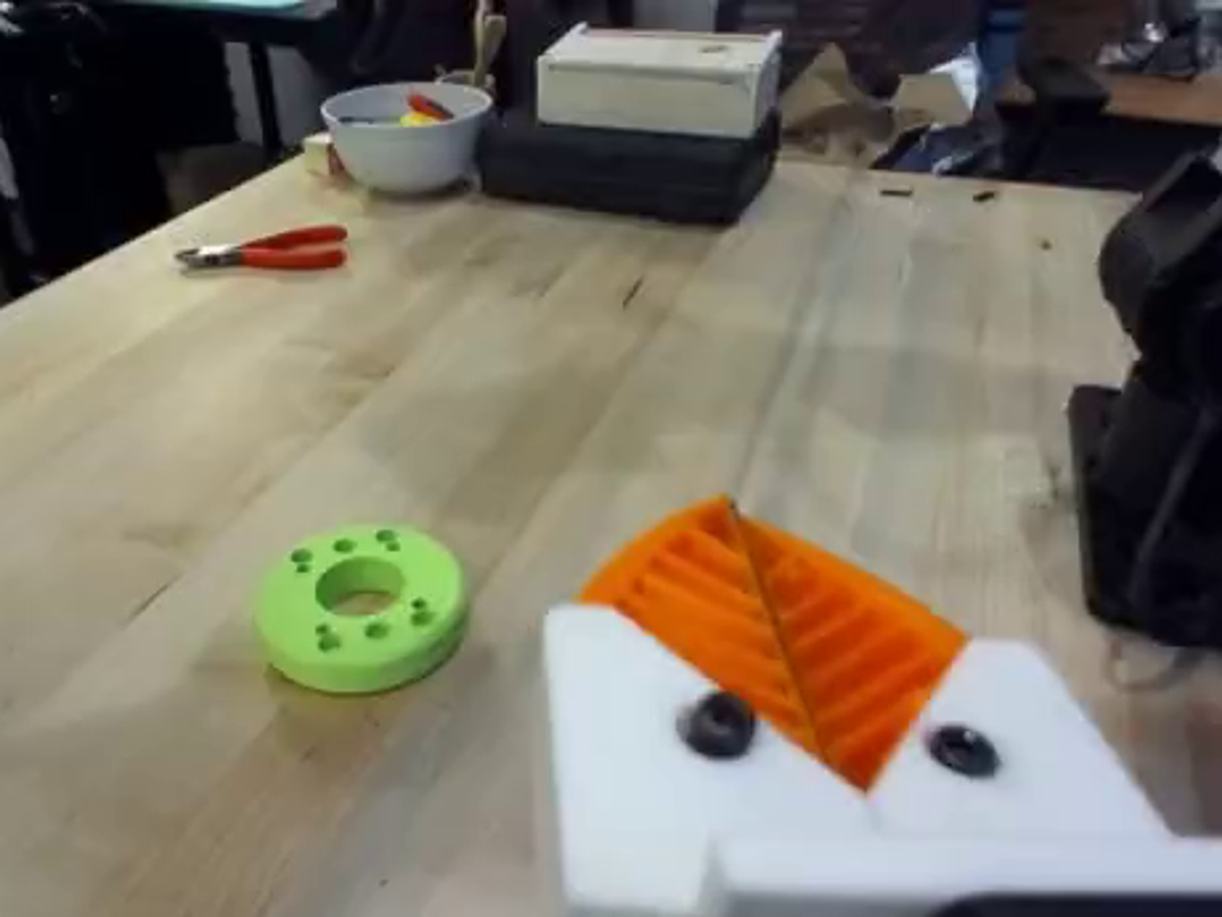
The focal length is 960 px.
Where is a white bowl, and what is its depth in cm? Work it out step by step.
Position in the image: (409, 160)
Endpoints: (332, 137), (475, 137)
Size in pixels = 475 − 332 = 143 px
Physical size ≈ 12.4 cm
Distance from the camera = focal length × physical size / size in pixels = 960 × 12.4 / 143 = 83.2 cm
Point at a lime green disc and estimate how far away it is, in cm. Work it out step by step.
Position in the image: (361, 600)
Endpoints: (258, 609), (465, 609)
Size in pixels = 465 − 258 = 207 px
Physical size ≈ 8.5 cm
Distance from the camera = focal length × physical size / size in pixels = 960 × 8.5 / 207 = 39.4 cm
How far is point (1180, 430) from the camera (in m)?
0.408
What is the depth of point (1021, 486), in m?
0.483
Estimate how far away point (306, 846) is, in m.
0.329
